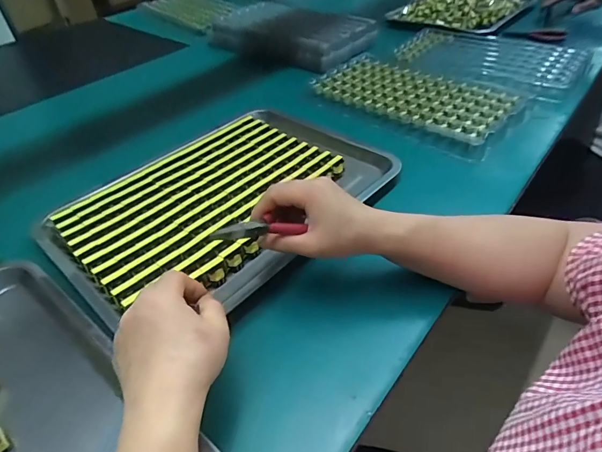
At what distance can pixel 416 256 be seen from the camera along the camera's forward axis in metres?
0.347

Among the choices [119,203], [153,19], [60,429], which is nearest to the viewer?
[60,429]

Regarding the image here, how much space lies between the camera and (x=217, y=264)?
39.3cm

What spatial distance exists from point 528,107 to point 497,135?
115 millimetres

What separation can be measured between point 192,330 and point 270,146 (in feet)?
1.165

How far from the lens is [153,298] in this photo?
25.8 centimetres

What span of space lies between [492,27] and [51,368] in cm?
102.6

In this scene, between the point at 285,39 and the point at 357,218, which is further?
the point at 285,39

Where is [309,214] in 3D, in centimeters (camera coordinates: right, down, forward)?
(0.7, -1.0, 33.7)

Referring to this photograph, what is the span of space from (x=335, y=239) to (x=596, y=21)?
909 mm

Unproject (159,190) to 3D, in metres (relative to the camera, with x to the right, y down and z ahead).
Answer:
(-0.181, -0.045, 0.496)

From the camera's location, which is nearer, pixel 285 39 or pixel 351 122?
pixel 351 122

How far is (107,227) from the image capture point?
446 millimetres

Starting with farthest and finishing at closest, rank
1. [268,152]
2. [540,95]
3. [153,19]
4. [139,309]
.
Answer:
[153,19] → [540,95] → [268,152] → [139,309]

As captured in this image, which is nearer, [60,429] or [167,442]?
[167,442]

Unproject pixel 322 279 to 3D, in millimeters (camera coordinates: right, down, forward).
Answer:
(22, 55, 398)

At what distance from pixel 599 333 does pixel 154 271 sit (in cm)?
37.4

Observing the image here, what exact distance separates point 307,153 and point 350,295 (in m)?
0.223

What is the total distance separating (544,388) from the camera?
0.974ft

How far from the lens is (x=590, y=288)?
29.9cm

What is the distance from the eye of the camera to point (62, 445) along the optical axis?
293 millimetres

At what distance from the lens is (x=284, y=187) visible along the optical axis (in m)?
0.342

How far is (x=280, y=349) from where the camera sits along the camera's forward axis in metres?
0.361
